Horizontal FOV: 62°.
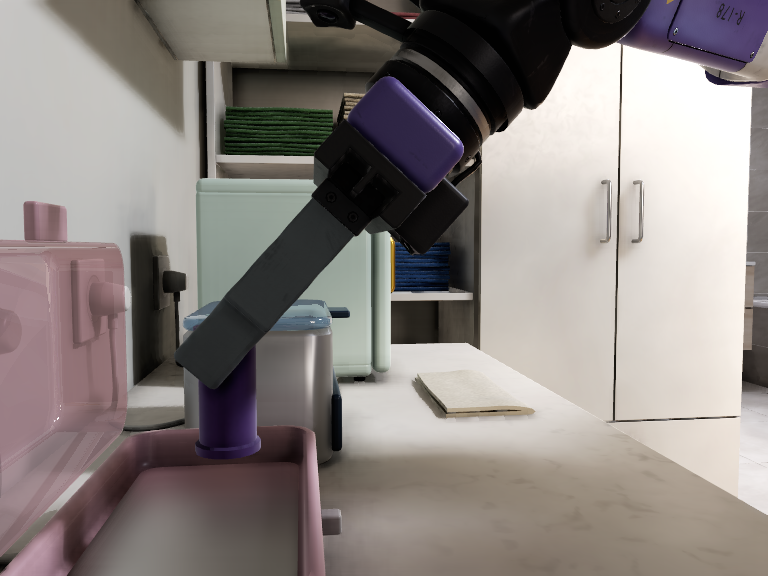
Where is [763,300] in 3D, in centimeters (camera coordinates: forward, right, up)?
(458.0, 272.5, -9.0)

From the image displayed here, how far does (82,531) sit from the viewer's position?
330mm

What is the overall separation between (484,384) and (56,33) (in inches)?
23.91

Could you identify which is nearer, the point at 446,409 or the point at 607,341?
the point at 446,409

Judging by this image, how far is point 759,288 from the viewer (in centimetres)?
466.2

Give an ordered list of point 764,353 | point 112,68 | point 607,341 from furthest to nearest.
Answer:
1. point 764,353
2. point 607,341
3. point 112,68

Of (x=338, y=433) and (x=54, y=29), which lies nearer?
(x=338, y=433)

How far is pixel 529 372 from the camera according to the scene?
1524mm

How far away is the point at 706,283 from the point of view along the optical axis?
1569mm

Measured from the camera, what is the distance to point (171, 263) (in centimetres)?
111.9

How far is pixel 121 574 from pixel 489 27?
0.995 feet

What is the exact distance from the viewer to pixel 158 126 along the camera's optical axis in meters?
1.03

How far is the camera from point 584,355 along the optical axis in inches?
60.62

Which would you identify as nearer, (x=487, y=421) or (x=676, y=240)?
(x=487, y=421)

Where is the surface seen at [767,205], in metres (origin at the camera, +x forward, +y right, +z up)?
(4.630, 2.784, 0.599)

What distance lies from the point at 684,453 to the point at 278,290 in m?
1.58

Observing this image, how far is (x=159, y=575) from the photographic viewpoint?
0.976 feet

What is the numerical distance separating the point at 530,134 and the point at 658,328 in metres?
0.57

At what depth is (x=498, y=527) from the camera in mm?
419

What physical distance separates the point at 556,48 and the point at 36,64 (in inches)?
18.29

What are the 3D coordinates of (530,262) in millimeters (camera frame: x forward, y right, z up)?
(1508, 346, 60)

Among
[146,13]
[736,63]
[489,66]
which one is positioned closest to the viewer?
[489,66]

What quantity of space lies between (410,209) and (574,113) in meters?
1.36
